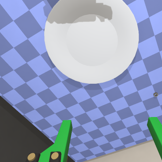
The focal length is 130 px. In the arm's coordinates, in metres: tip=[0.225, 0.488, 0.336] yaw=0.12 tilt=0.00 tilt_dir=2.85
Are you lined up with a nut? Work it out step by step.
Nut: at (156, 95)
Where the gripper would land: (99, 43)
Gap right in the picture: about 0.184 m
Gap up in the picture: about -0.178 m
Picture right, in the arm's axes = (cos(yaw), sin(yaw)) = (cos(0.12), sin(0.12)) = (0.993, 0.120)
Picture up, in the arm's axes = (-sin(yaw), cos(yaw)) = (-0.120, 0.993)
Move = gap right * picture right + gap up * picture up = 0.184 * (0.993, 0.120) + (-0.178) * (-0.120, 0.993) = (0.204, -0.155) m
New position = tip + move = (0.225, 0.488) + (0.204, -0.155) = (0.429, 0.333) m
Distance to move = sqrt(0.204^2 + (-0.155)^2) = 0.256 m
Lined up (within 0.02 m)? 0.256 >= 0.02, so no
